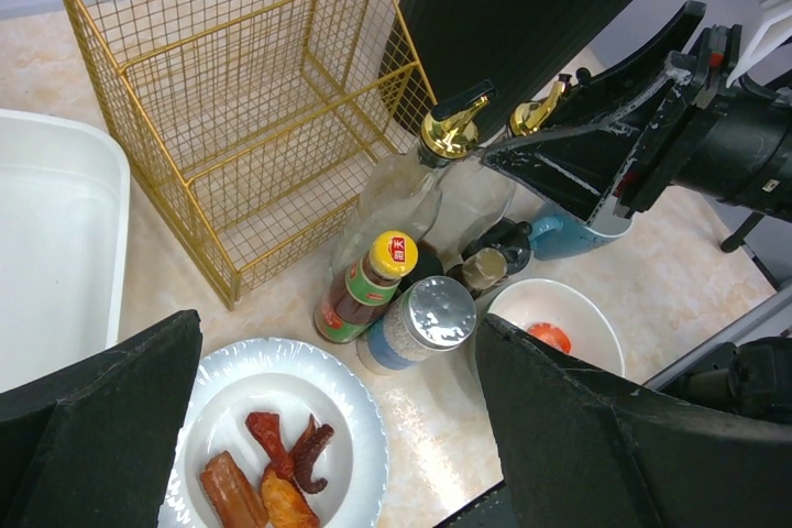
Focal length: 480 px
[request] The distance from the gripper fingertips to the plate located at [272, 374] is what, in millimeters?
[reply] About 306 mm.
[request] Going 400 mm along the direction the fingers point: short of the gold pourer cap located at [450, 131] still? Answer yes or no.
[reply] No.
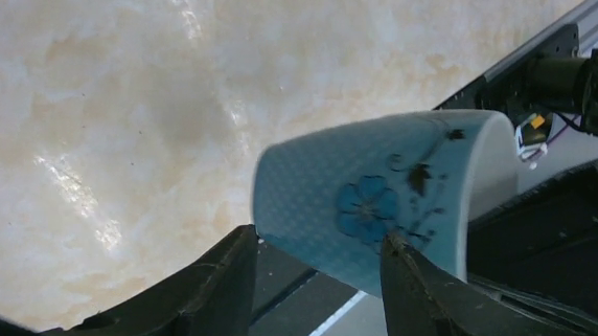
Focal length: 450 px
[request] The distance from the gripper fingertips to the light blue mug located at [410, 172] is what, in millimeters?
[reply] About 40 mm.
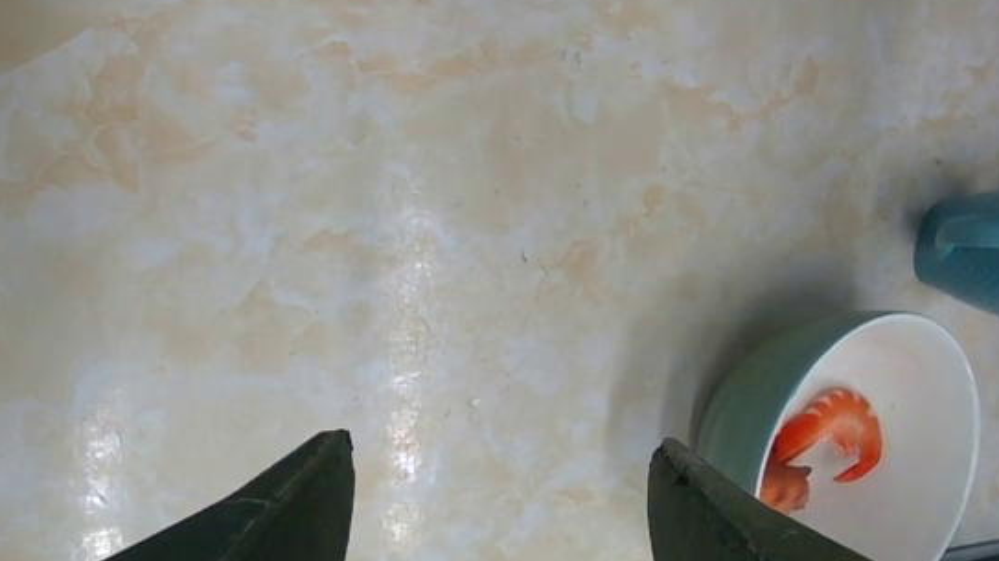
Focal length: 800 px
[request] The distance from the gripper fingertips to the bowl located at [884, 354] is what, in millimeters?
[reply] About 325 mm.
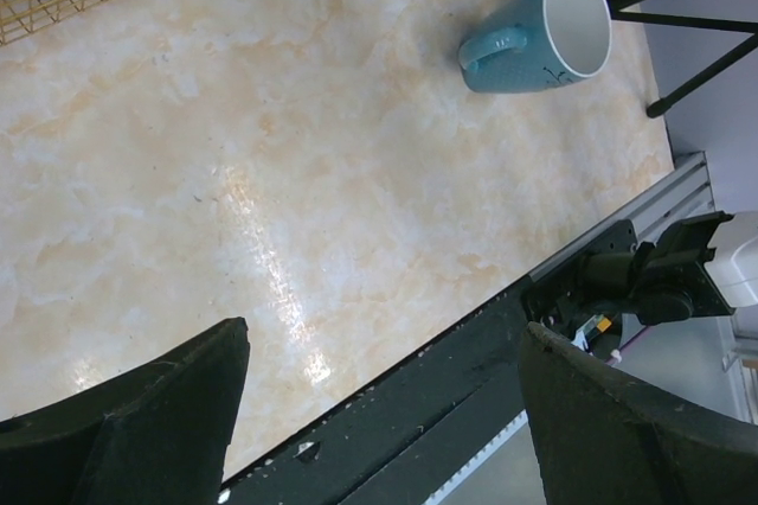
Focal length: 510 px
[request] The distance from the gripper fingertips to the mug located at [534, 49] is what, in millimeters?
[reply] About 307 mm.
